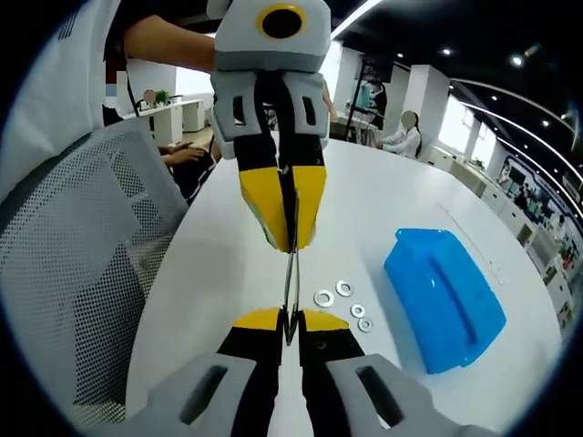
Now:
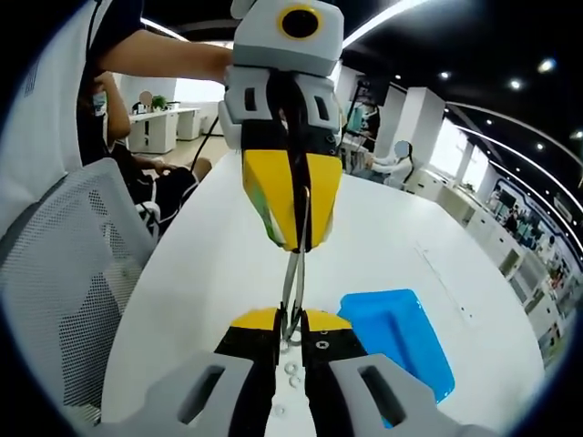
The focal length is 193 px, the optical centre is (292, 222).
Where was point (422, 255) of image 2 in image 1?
[445, 215]
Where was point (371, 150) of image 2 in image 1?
[380, 128]
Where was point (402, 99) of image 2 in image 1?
[406, 77]
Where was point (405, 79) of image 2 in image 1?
[408, 57]
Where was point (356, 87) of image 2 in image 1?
[361, 66]
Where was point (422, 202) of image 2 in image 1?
[436, 172]
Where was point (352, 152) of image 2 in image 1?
[362, 130]
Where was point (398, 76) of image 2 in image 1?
[400, 55]
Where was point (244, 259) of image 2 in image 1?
hidden
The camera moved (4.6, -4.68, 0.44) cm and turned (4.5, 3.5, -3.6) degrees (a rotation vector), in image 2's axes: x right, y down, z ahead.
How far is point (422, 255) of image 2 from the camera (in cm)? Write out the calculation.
Match in image 1: (445, 215)
Lens distortion: too large to triangulate
Depth by eye ≈ 40.7 cm
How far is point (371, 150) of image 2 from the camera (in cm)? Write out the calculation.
Match in image 1: (380, 128)
Lens distortion: too large to triangulate
Depth by eye ≈ 237.6 cm
